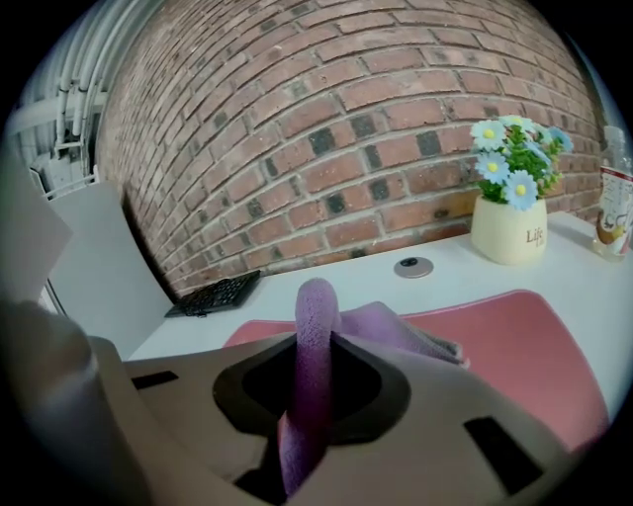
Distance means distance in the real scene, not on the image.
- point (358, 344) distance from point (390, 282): 5.4 inches
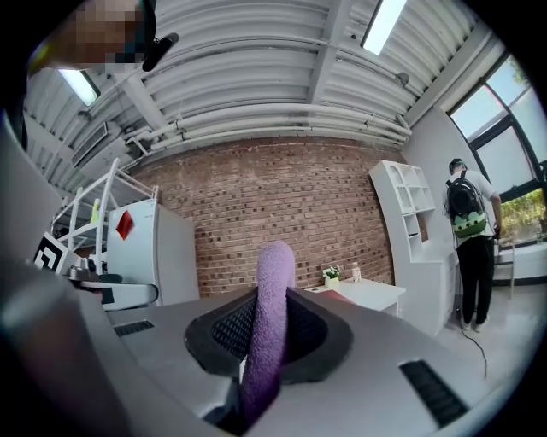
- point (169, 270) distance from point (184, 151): 59.5 inches
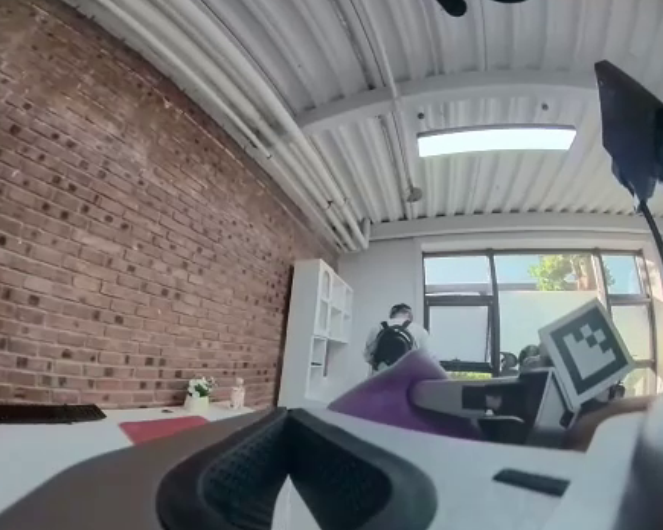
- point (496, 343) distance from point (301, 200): 114.3 inches
